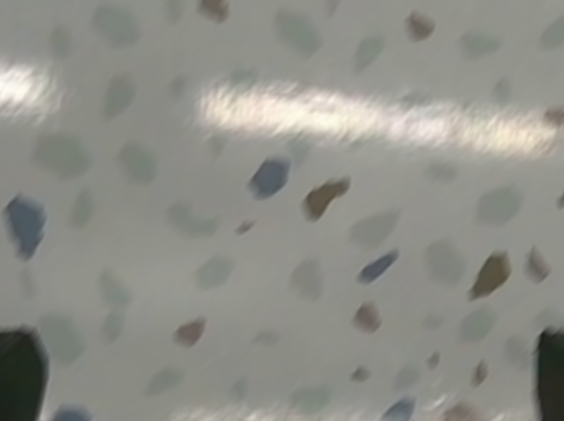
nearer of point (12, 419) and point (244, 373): Point (12, 419)
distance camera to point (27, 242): 307 millimetres
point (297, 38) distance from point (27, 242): 122 millimetres
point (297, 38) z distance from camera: 319 millimetres
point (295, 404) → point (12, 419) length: 198 millimetres
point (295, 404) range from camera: 323 millimetres
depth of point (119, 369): 313 millimetres
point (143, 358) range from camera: 314 millimetres
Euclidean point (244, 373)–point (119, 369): 45 millimetres
